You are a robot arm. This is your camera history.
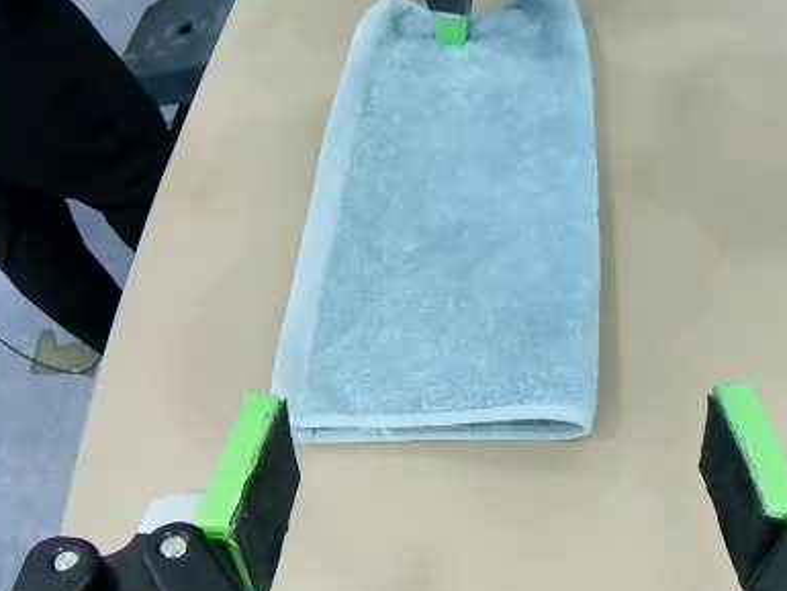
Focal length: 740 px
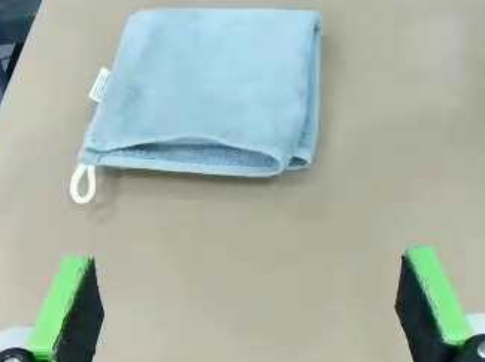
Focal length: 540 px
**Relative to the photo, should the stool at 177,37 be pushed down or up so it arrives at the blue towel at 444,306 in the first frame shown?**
down

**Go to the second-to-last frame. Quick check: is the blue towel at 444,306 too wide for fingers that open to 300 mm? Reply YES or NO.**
NO.

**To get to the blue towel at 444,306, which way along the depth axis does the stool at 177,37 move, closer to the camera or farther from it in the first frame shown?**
closer

